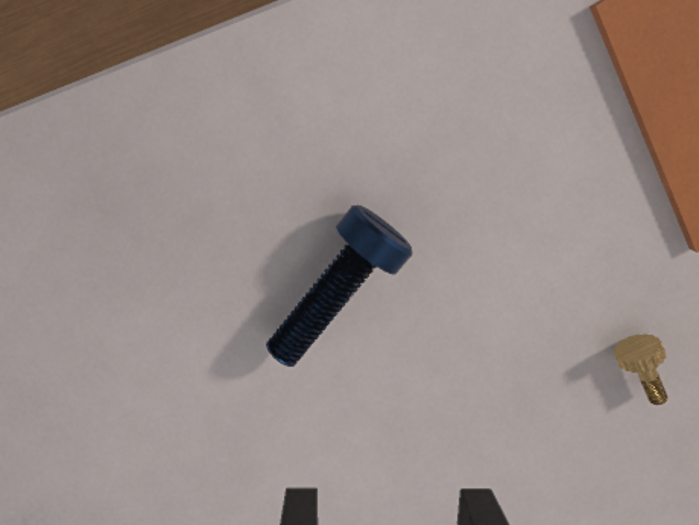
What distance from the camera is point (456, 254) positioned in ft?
0.873

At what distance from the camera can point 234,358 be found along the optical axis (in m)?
0.276

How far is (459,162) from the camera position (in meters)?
0.253

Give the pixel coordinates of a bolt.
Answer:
[339,280]

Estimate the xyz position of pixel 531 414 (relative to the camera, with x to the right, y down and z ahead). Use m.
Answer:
(0.084, 0.070, 0.295)

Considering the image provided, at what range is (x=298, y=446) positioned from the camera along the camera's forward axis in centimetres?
29.4

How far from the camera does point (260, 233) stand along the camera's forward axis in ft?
0.846

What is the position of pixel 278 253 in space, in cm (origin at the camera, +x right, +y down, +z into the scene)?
(-3.0, -0.4, 26.1)

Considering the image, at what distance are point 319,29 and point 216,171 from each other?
68 millimetres

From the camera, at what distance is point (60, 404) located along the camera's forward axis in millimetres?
279

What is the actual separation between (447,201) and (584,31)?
8.0cm

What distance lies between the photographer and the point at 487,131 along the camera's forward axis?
0.819 feet

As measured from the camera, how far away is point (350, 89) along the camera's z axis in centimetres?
24.1

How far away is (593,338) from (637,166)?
0.077 m
